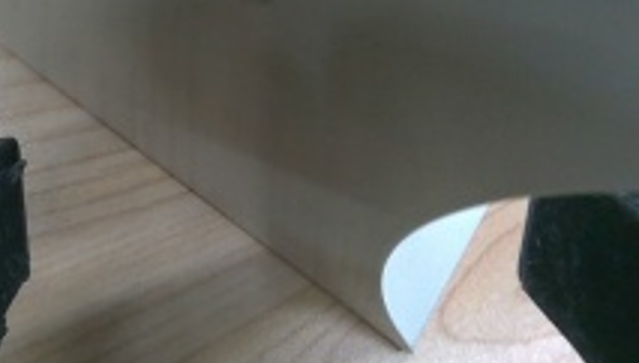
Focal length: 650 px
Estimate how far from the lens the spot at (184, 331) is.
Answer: It's about 130 millimetres away.
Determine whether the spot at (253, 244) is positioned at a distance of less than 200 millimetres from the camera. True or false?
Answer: true
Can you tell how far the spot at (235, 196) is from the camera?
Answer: Approximately 128 millimetres.
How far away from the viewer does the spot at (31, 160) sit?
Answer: The camera is 127 millimetres from the spot at (31, 160).
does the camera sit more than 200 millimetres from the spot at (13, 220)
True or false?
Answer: false
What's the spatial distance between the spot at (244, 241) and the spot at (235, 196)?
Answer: It's about 14 millimetres.
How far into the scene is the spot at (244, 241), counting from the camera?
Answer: It's about 139 millimetres away.
